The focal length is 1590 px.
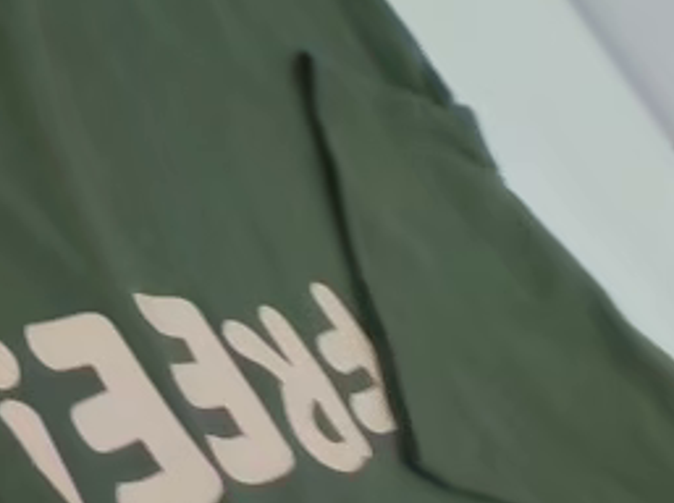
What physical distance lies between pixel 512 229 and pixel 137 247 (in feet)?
0.749

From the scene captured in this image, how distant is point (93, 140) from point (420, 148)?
19.3 cm

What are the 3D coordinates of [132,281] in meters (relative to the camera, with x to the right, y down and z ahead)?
(-0.050, 0.007, 0.392)

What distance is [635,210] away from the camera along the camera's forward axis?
768 mm

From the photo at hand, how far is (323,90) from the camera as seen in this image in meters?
0.548

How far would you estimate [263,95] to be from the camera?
0.519 m

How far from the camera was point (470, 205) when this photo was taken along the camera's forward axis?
588 millimetres

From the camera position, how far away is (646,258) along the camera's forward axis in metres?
0.734

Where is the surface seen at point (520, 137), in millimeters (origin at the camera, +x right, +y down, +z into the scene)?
(79, -49, 703)

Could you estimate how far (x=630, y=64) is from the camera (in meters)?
0.933

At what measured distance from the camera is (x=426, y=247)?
53.9 cm

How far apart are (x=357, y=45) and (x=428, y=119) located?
3.9 centimetres

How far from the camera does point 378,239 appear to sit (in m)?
0.514

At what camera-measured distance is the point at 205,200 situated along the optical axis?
0.450 m

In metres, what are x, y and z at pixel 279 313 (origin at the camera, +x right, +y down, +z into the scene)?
(-0.016, 0.017, 0.443)
